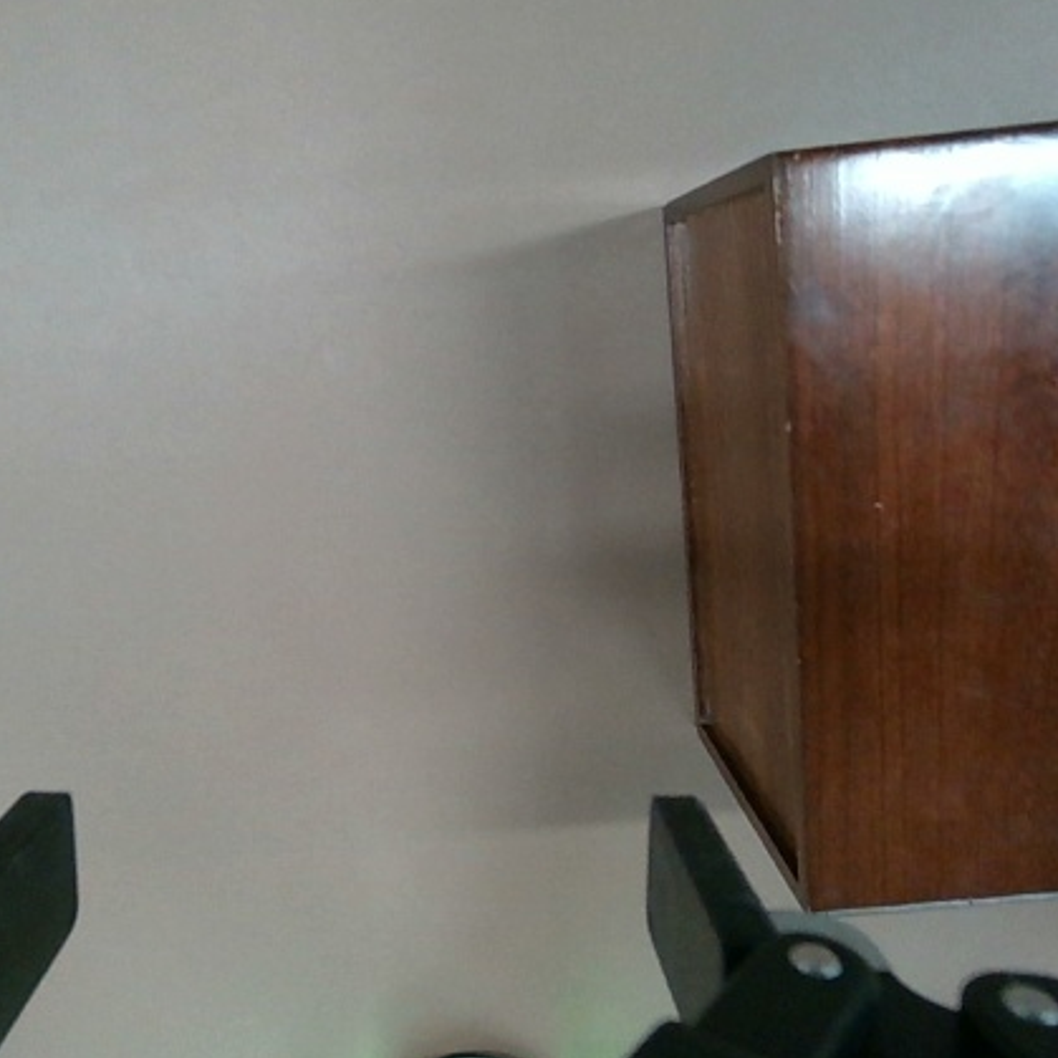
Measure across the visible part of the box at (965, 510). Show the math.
Physical size ≈ 33.8 cm
Endpoints: (940, 138), (991, 894)
Apparent size = √((991 − 940)² + (894 − 138)²) = 758 px
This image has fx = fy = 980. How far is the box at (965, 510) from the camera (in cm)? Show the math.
Distance from the camera = focal length × physical size / apparent size = 980 × 33.8 / 758 = 43.7 cm
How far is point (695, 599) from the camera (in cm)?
62.8
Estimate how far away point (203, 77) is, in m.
0.599
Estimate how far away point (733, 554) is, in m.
0.521
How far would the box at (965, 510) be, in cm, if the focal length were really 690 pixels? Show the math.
Distance from the camera = focal length × physical size / apparent size = 690 × 33.8 / 758 = 30.8 cm
